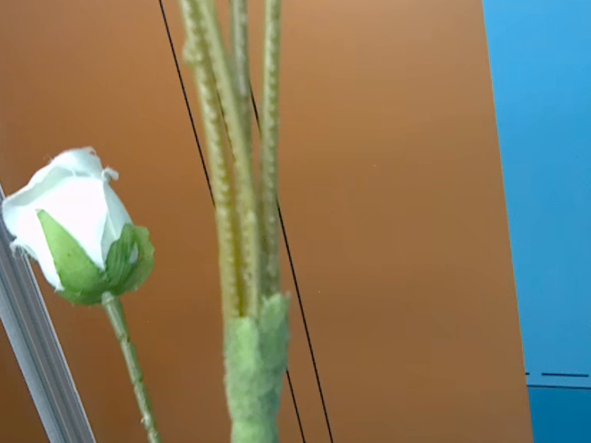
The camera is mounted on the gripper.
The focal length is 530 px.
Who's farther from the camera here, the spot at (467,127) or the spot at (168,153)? the spot at (168,153)
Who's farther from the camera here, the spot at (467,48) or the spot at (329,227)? the spot at (329,227)
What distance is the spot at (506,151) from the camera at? 42.7cm
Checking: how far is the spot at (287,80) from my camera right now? 47.7cm
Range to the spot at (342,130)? 47.2cm
